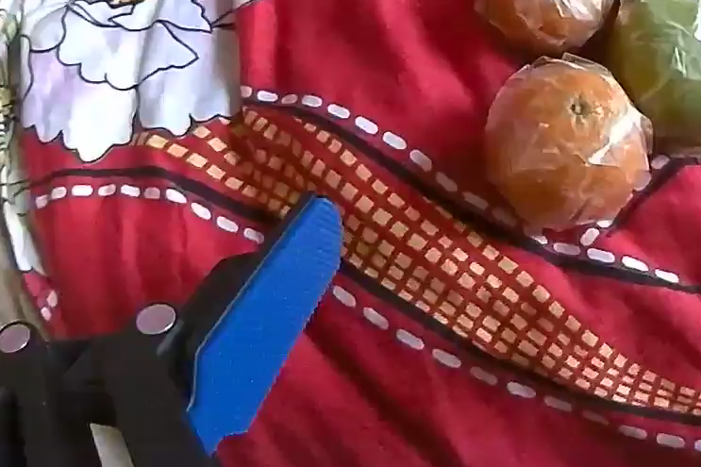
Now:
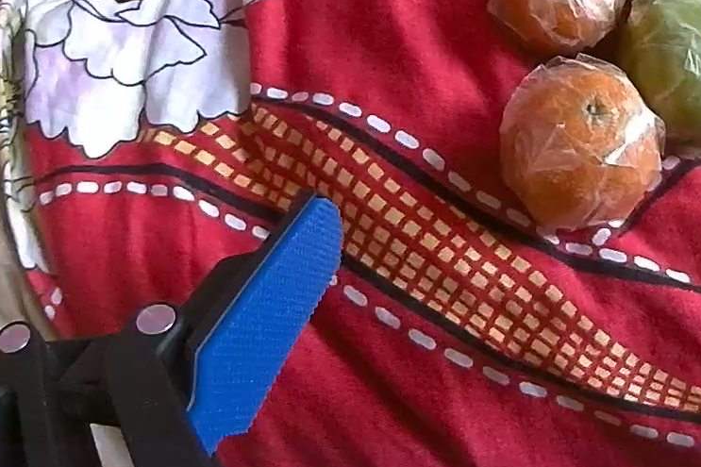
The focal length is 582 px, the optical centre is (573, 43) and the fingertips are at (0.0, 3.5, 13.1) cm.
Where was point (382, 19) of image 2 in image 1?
[369, 20]
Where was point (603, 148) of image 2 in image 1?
[587, 147]
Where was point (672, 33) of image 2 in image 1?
[659, 31]
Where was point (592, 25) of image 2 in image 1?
[579, 24]
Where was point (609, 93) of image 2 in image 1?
[593, 92]
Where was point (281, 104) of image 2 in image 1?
[271, 106]
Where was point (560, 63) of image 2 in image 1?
[546, 63]
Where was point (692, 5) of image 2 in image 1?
[679, 3]
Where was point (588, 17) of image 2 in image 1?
[575, 16]
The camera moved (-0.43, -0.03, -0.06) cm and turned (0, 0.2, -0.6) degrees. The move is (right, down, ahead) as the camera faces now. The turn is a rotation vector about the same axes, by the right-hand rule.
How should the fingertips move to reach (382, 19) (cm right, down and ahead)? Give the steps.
In image 1: (369, 20)
Lens distortion: too large to triangulate
Depth: about 16.6 cm
Right of the camera: about -5.7 cm
Down from the camera: about -0.7 cm
Offset = (right, down, depth) - fingertips = (-5.7, -0.7, 16.6) - (0.0, 3.5, 13.1) = (-5.7, -4.2, 3.5) cm
Would the fingertips close on that exact spot? no
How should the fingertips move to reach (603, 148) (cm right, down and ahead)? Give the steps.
In image 1: (587, 147)
Lens distortion: small
Corrected for the turn = (587, 147) rotated by (0, -0.2, 0.6) degrees = (584, 147)
Disparity in x = 584 - 603 = -19 px
Pixels from centre = 584 - 573 = 11 px
Depth = (focal length * move right - pixels from centre * move ahead) / disparity = (582 * (-0.43) - 11 * (-0.06)) / (-19) = (-250.26 - (-0.66)) / (-19) = -249.6 / (-19) = 13.1 cm
Right of the camera = (x - centre x) * depth / focal length = (603 - 573) * 13.1 / 582 = 0.7 cm
Down from the camera = (y - centre y) * depth / focal length = (148 - 43) * 13.1 / 582 = 2.4 cm
Offset = (right, down, depth) - fingertips = (0.7, 2.4, 13.1) - (0.0, 3.5, 13.1) = (0.7, -1.1, 0.0) cm
Would the fingertips close on that exact spot? maybe
